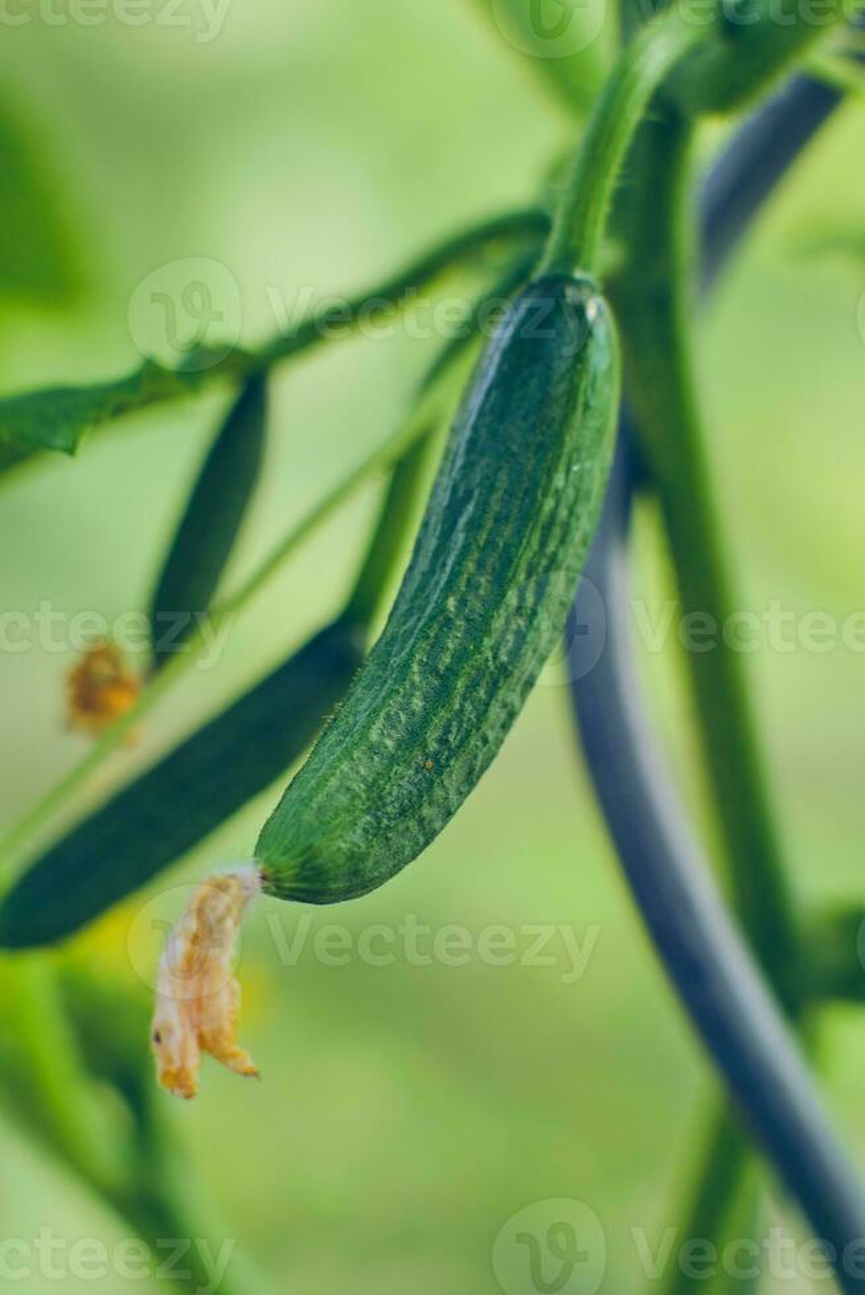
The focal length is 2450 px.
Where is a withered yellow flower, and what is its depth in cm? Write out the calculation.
Pixel: (201, 986)
Endpoints: (180, 1094), (225, 872)
Apparent span = √((225 - 180)² + (1094 - 872)²) = 227 px
Real span ≈ 3.6 cm
Depth = focal length × real span / apparent span = 2450 × 3.6 / 227 = 38.9 cm
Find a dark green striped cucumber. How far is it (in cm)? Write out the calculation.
Pixel: (462, 603)
Endpoints: (329, 899), (599, 296)
Apparent span = √((599 - 329)² + (899 - 296)²) = 661 px
Real span ≈ 11.1 cm
Depth = focal length × real span / apparent span = 2450 × 11.1 / 661 = 41.1 cm
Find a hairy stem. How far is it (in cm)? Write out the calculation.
Pixel: (611, 142)
Endpoints: (553, 271), (675, 12)
Apparent span = √((675 - 553)² + (271 - 12)²) = 286 px
Real span ≈ 5.0 cm
Depth = focal length × real span / apparent span = 2450 × 5.0 / 286 = 42.8 cm
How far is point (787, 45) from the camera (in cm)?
44.5
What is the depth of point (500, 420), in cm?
42.6
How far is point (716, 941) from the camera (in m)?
0.492
